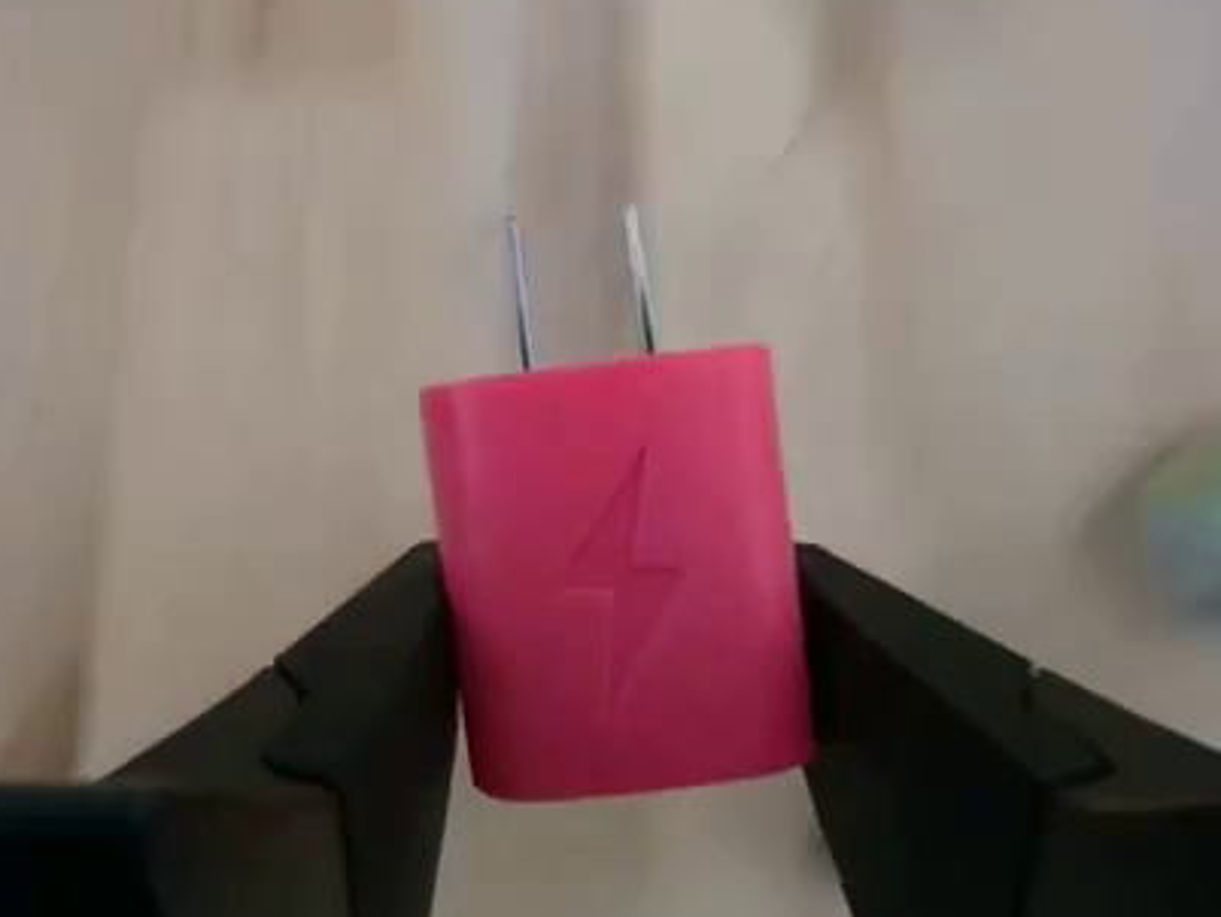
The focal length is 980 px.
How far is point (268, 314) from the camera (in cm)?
17.4
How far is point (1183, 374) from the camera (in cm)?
17.5
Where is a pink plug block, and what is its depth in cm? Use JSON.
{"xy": [608, 481], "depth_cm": 8.5}
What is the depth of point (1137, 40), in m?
0.190
